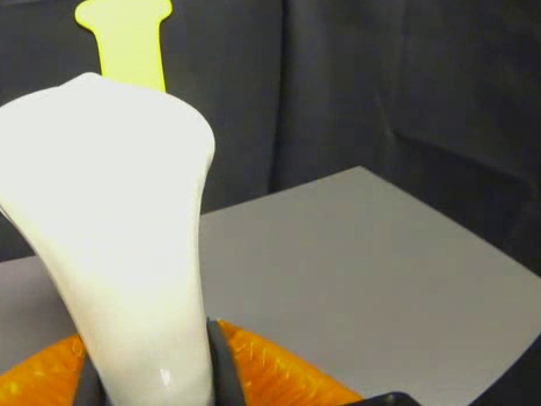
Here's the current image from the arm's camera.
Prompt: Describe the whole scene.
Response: A smooth white object with a flared top fills the left side of the view, close to the camera, with orange gripper fingers on either side of its lower end. A bright yellow piece shows behind its top. Beyond it are a plain grey tabletop and a dark cloth backdrop.

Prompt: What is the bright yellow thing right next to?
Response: A smooth white flared object

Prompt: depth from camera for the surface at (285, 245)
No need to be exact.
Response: around 0.35 meters

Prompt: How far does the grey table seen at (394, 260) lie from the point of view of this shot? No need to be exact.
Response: around 0.34 meters

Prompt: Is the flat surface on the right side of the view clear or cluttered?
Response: The flat surface on the right is clear.

